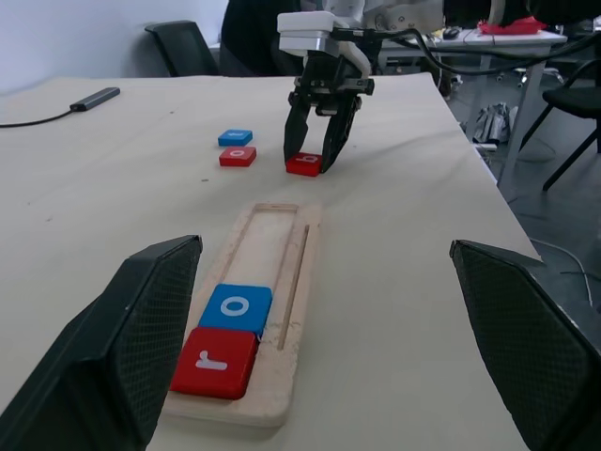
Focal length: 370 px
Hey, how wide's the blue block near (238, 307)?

approximately 1.3 inches

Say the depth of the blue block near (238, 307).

approximately 7.5 inches

